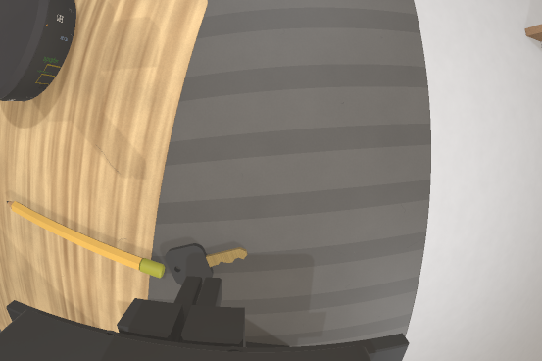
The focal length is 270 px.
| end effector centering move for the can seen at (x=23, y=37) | Left: 0.102 metres and up: 0.123 metres. |
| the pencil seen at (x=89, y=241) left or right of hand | Left. |
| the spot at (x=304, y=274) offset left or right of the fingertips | Right: 0.050 metres. |
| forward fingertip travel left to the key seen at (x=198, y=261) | 0.034 metres. |
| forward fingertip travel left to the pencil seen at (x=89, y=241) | 0.032 metres. |
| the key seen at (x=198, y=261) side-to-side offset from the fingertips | Left: 0.010 metres. |
